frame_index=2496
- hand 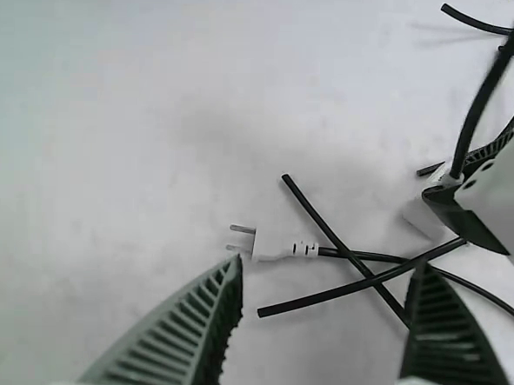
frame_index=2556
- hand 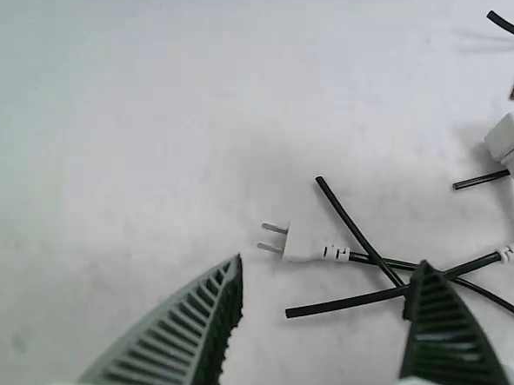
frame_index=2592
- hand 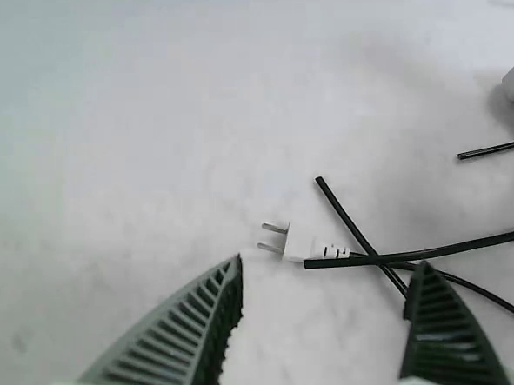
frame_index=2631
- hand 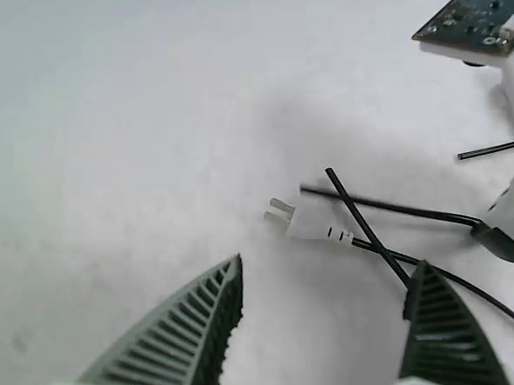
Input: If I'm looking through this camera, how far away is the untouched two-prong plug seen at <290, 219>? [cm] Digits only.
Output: 24.6
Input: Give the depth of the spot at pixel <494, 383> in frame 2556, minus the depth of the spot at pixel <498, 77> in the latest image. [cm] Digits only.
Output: -21.2
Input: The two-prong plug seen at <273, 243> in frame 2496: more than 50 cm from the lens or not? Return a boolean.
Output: False
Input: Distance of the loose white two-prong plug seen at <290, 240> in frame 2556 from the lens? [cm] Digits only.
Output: 22.8
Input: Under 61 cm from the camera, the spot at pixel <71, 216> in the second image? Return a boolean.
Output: True
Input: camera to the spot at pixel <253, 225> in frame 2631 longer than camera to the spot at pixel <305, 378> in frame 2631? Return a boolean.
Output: True
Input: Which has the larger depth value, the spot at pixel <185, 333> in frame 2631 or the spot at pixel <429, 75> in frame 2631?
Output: spot at pixel <429, 75> in frame 2631
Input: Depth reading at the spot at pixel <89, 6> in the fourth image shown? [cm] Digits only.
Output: 34.2
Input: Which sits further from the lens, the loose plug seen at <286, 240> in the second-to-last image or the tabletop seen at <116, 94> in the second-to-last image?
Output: tabletop
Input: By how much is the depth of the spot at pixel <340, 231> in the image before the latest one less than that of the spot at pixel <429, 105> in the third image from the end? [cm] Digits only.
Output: 4.0
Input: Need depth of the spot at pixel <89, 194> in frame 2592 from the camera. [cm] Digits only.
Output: 25.9
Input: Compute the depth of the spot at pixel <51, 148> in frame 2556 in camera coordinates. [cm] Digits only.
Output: 27.7
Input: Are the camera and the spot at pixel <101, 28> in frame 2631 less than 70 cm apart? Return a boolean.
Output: True
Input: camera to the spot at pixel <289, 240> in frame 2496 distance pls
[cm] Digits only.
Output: 23.4
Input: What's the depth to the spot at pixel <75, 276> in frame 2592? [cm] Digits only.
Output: 23.5
